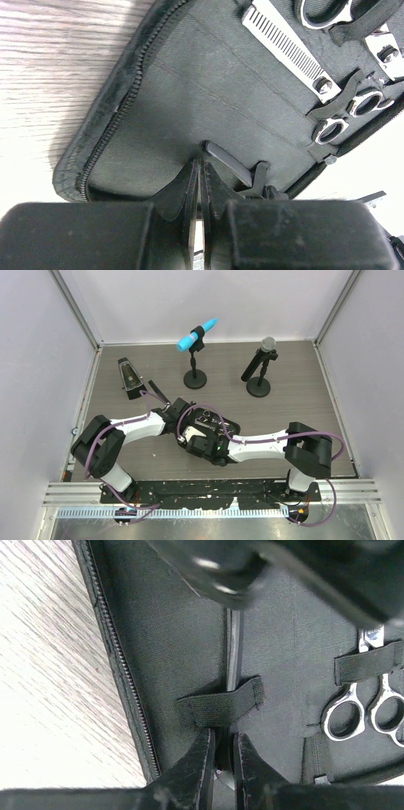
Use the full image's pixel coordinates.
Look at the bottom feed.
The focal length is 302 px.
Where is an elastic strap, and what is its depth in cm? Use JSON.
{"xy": [222, 705], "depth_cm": 13.9}
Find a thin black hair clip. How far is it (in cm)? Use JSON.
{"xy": [233, 652], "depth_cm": 13.7}
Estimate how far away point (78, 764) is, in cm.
14.2
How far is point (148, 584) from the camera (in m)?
0.120
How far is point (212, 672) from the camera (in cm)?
14.0
